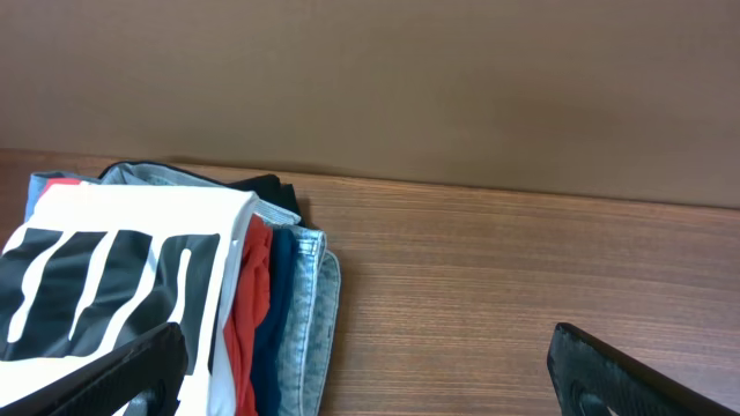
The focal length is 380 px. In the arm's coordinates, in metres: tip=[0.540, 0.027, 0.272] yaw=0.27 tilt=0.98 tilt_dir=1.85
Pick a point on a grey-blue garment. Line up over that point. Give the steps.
Grey-blue garment: at (304, 354)
Where the gripper would land: (370, 399)
Error right in the image ≈ -0.052 m
Error up in the image ≈ 0.029 m
Image right, in the arm's axes = (cos(yaw), sin(yaw)) = (cos(0.27), sin(0.27)) = (0.964, 0.267)
Image up, in the arm's axes = (-sin(yaw), cos(yaw)) = (-0.267, 0.964)
Move = error right · image right + error up · image up = -0.052 · (0.964, 0.267) + 0.029 · (-0.267, 0.964) = (-0.058, 0.014) m
Goal = tip + move = (0.540, 0.027) + (-0.058, 0.014) = (0.482, 0.041) m
Length of the move = √((-0.058)² + 0.014²) = 0.060 m
Lined up before moving (within 0.02 m)? 0.060 ≥ 0.02, so no
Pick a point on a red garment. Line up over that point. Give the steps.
Red garment: at (250, 306)
Where the gripper would land: (370, 399)
Error right in the image ≈ -0.084 m
Error up in the image ≈ 0.052 m
Image right, in the arm's axes = (cos(yaw), sin(yaw)) = (cos(0.27), sin(0.27)) = (0.964, 0.267)
Image up, in the arm's axes = (-sin(yaw), cos(yaw)) = (-0.267, 0.964)
Move = error right · image right + error up · image up = -0.084 · (0.964, 0.267) + 0.052 · (-0.267, 0.964) = (-0.095, 0.028) m
Goal = tip + move = (0.540, 0.027) + (-0.095, 0.028) = (0.445, 0.055) m
Length of the move = √((-0.095)² + 0.028²) = 0.099 m
Lined up before moving (within 0.02 m)? 0.099 ≥ 0.02, so no
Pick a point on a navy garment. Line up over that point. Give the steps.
Navy garment: at (283, 250)
Where the gripper would land: (370, 399)
Error right in the image ≈ -0.070 m
Error up in the image ≈ 0.103 m
Image right, in the arm's axes = (cos(yaw), sin(yaw)) = (cos(0.27), sin(0.27)) = (0.964, 0.267)
Image up, in the arm's axes = (-sin(yaw), cos(yaw)) = (-0.267, 0.964)
Move = error right · image right + error up · image up = -0.070 · (0.964, 0.267) + 0.103 · (-0.267, 0.964) = (-0.095, 0.081) m
Goal = tip + move = (0.540, 0.027) + (-0.095, 0.081) = (0.445, 0.108) m
Length of the move = √((-0.095)² + 0.081²) = 0.125 m
Lined up before moving (within 0.02 m)? 0.125 ≥ 0.02, so no
